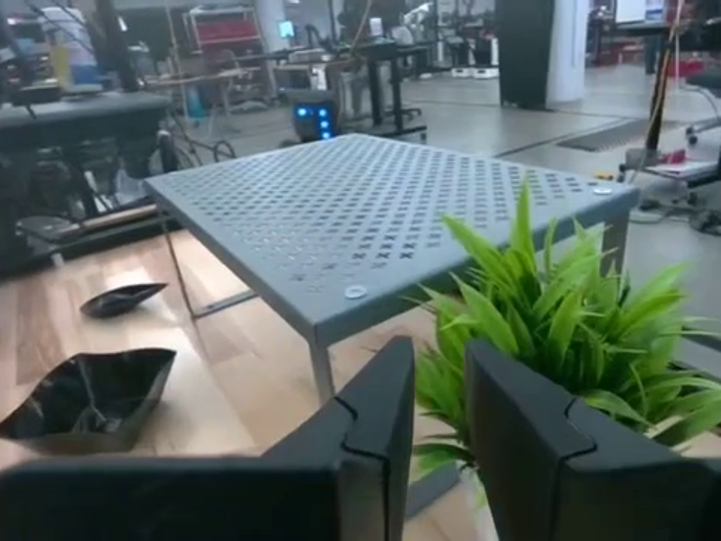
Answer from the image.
range offset point [254, 200] behind point [555, 487] - 29.9 centimetres
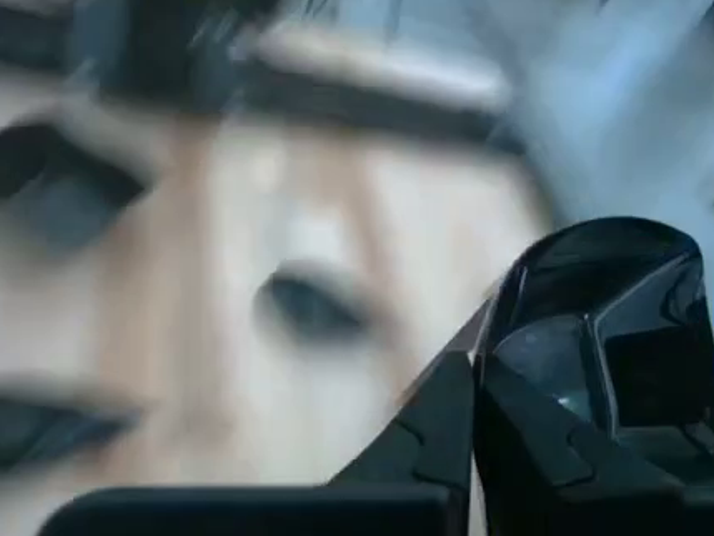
range offset point [381, 117] behind point [115, 238] - 19.6 centimetres
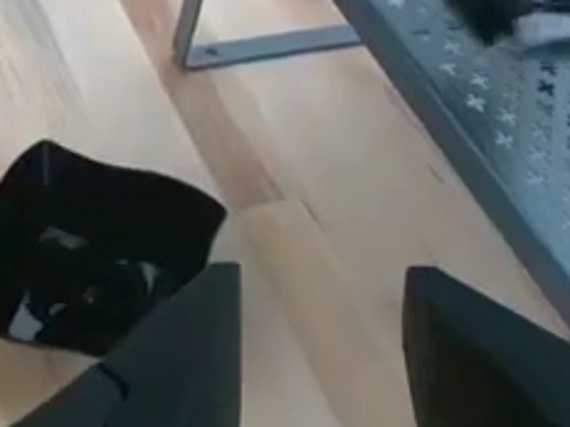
range offset point [25, 124] behind point [479, 164] - 12.3 centimetres
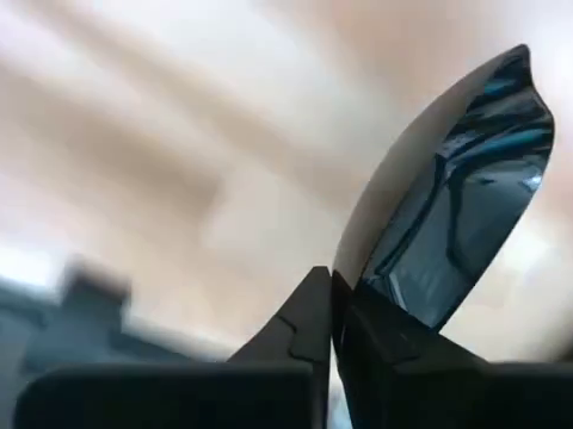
range offset point [154, 304] behind point [19, 99] - 4.8 centimetres
